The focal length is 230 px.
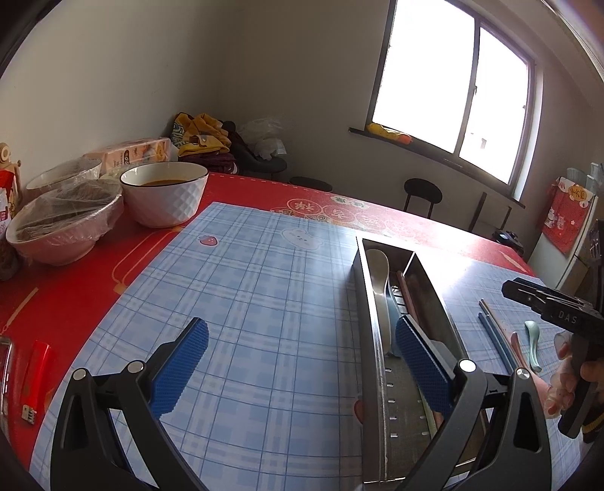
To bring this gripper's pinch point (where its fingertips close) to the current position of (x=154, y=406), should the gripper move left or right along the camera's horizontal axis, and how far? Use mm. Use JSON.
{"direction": "left", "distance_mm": 47}

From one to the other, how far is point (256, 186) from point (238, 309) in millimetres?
387

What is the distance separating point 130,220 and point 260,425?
348mm

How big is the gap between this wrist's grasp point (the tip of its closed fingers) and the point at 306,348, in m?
0.07

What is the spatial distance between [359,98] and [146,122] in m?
1.03

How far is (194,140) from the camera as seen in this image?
2.274 feet

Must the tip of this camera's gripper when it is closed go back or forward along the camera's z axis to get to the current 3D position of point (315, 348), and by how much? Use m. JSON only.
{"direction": "forward", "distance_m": 0.057}

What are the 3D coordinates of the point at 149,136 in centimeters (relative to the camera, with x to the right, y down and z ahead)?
(-53.6, -40.8, 62.5)

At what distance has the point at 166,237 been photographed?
11.23 inches

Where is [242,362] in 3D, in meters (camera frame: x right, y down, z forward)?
(-0.044, 0.086, 0.163)

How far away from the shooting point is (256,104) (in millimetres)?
1058

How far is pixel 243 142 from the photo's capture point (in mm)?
910

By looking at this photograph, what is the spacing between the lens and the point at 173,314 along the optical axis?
0.18 m

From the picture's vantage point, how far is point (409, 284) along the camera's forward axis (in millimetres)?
287

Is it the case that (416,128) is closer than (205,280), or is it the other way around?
(205,280)

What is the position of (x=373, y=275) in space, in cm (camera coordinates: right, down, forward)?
(8.8, 2.8, 26.9)

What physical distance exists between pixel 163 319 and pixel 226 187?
378 mm

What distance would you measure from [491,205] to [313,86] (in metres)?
1.43

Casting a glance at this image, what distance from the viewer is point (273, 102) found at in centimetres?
105.5

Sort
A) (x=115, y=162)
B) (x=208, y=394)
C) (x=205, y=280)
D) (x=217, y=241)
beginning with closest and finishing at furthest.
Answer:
(x=208, y=394) < (x=205, y=280) < (x=217, y=241) < (x=115, y=162)

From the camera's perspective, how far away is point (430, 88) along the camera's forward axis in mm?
1031

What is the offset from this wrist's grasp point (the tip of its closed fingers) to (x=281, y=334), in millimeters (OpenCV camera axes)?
(-16, 38, 64)

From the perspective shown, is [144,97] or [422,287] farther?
[144,97]

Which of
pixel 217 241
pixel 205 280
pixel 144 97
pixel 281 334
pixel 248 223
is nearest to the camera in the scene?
pixel 281 334

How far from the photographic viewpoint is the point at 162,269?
0.23 metres

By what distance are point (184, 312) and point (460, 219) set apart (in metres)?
1.67

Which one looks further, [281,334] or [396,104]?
[396,104]
